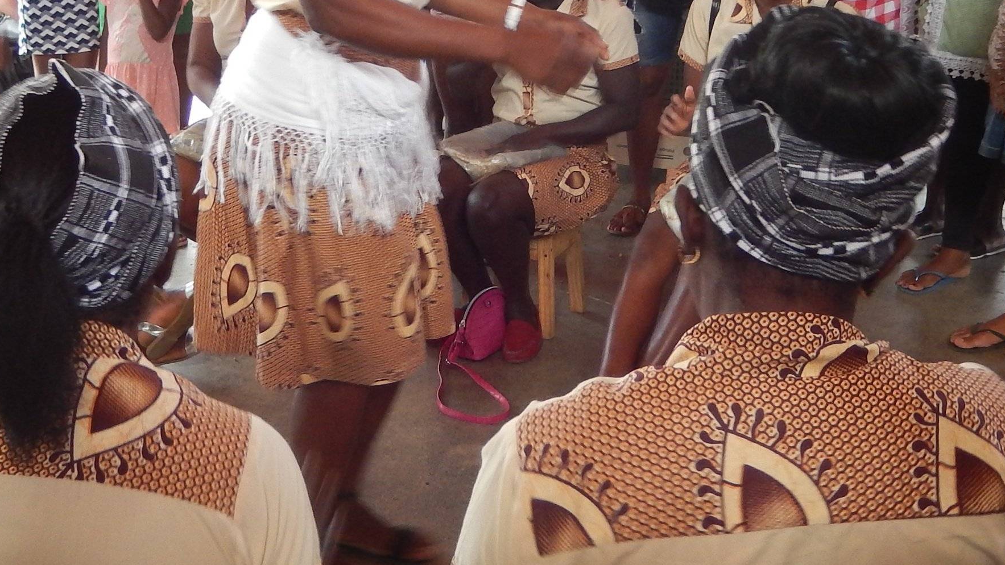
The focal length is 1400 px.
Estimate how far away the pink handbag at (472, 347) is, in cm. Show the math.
Endpoints: (486, 286), (493, 424)
Real span: about 36.3 cm
Span in pixels = sqrt((493 - 486)^2 + (424 - 286)^2) = 138 px
Depth = focal length * real span / span in pixels = 1400 * 36.3 / 138 = 368.3 cm
